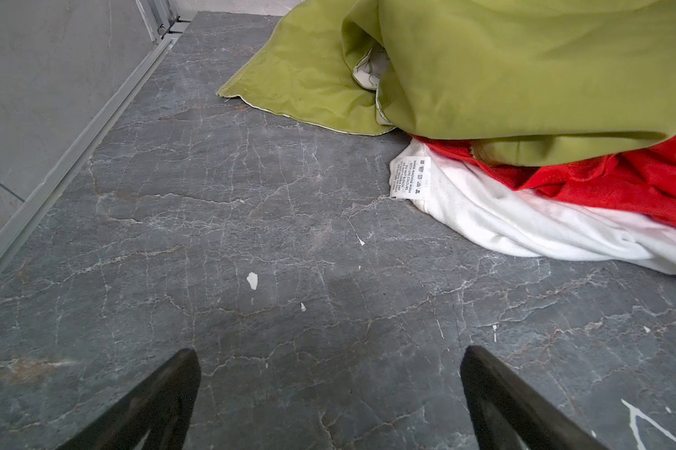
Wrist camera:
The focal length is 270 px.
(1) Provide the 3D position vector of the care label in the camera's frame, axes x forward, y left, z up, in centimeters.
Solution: (18.7, -5.5, 2.9)
